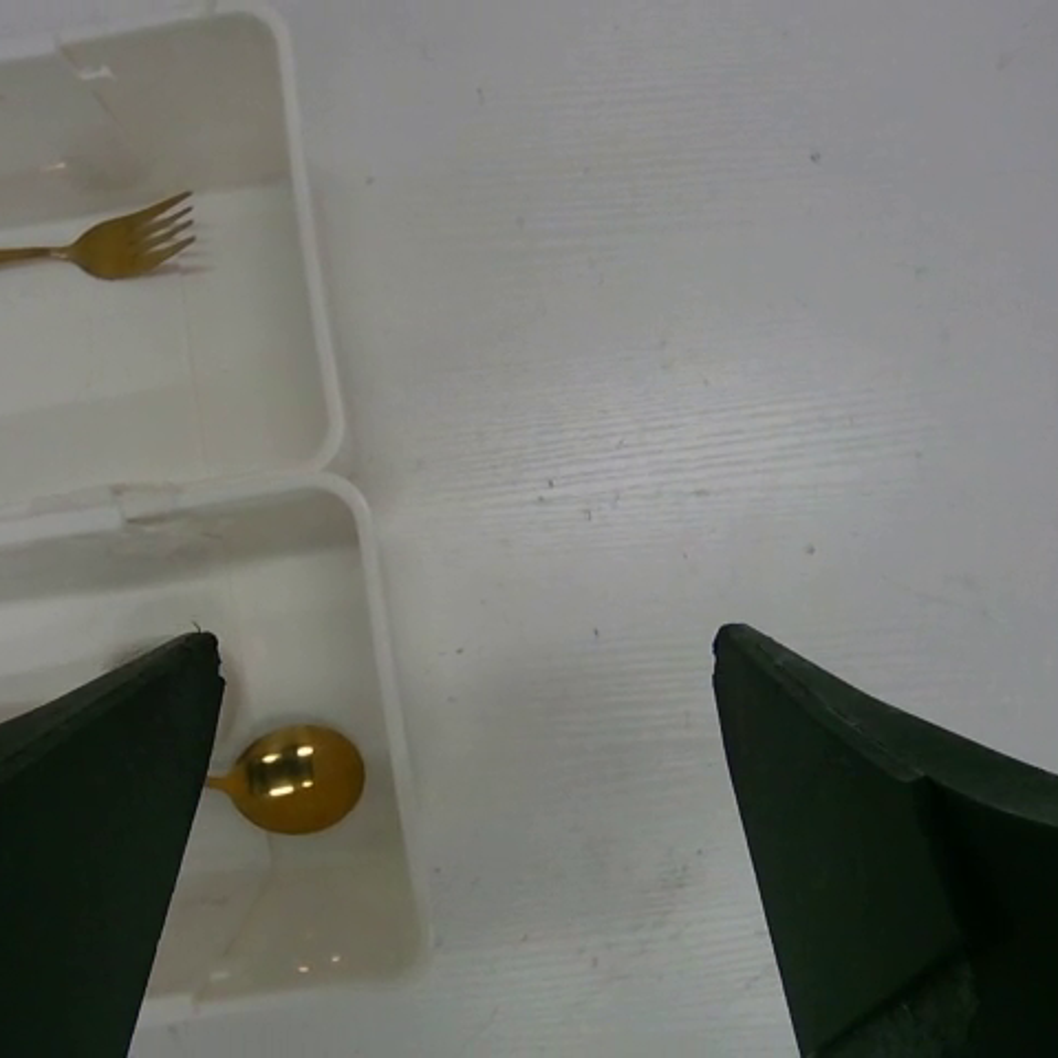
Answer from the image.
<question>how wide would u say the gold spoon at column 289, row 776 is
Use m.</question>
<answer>0.044 meters.</answer>
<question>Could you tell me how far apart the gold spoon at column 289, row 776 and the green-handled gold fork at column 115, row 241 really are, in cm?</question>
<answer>21.4 centimeters.</answer>
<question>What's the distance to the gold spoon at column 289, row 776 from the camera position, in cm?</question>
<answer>31.5 centimeters.</answer>
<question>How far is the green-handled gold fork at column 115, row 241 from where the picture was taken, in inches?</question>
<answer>13.1 inches.</answer>
